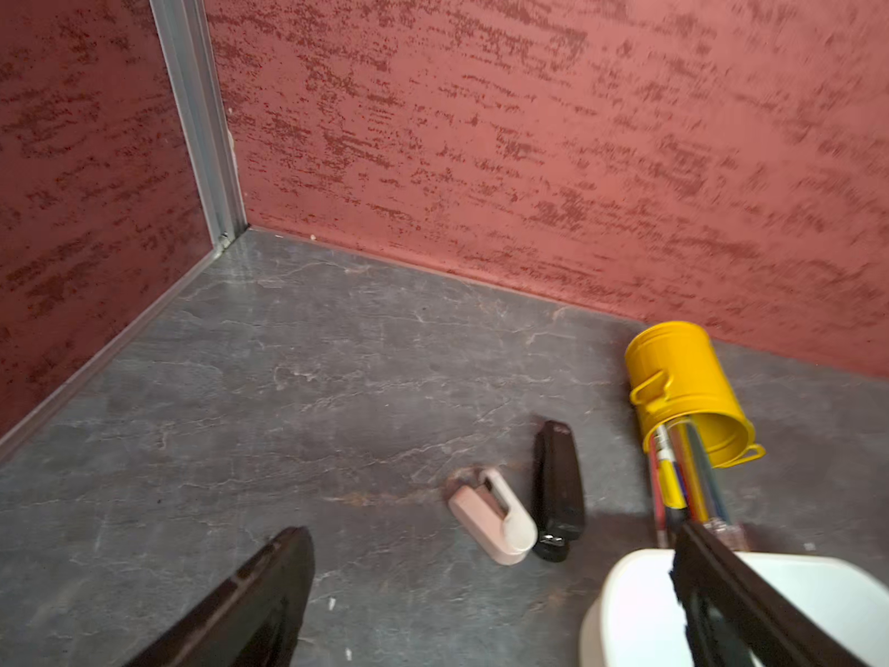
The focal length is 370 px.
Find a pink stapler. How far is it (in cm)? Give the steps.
Location: (489, 510)
Edge pixels: (474, 538), (519, 501)
Size in the image = √((519 - 474)² + (538 - 501)²) = 58 px
Physical size ≈ 4.2 cm
Distance = focal length × physical size / size in the image = 370 × 4.2 / 58 = 26.8 cm
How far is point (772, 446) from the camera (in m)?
0.44
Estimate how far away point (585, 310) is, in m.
0.55
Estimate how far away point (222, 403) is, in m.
0.32
